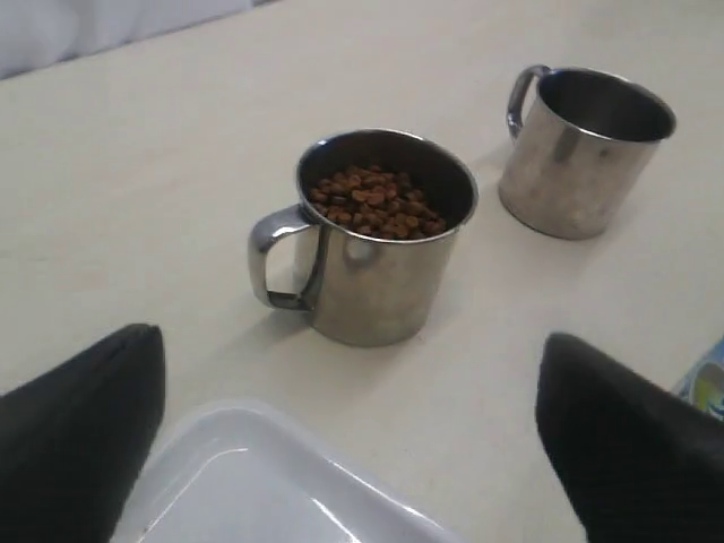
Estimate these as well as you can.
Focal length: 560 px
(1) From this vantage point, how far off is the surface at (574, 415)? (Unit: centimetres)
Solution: 10.9
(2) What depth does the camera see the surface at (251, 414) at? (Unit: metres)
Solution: 0.234
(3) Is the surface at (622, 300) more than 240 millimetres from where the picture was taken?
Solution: yep
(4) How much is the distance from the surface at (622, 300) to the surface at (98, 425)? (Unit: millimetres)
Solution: 298
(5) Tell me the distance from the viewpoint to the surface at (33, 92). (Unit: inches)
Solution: 15.7
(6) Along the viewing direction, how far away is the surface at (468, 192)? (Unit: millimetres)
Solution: 261
